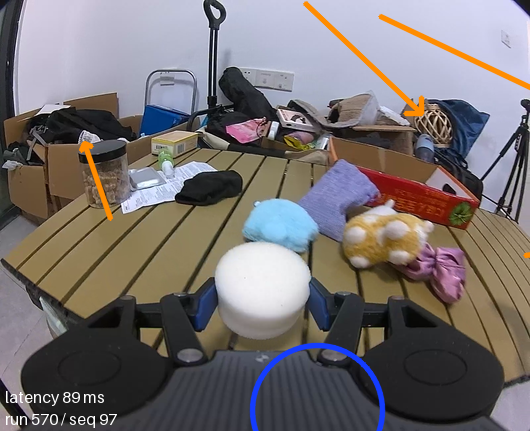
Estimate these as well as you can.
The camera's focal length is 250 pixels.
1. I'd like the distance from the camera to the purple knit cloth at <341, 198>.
34.1 cm
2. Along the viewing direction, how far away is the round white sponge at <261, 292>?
12.5 cm
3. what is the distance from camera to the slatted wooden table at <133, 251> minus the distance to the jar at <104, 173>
-5.4 cm
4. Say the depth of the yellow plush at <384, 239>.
24.5 cm
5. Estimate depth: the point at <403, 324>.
7.2 cm
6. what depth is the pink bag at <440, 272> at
23.4 cm
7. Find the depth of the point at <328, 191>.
35.5 cm
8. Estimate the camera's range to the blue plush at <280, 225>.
29.5 cm
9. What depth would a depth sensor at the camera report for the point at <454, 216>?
39.3 cm
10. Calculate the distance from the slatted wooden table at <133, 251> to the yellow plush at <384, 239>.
29.0 cm
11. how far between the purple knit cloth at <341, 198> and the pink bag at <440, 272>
17.3 cm
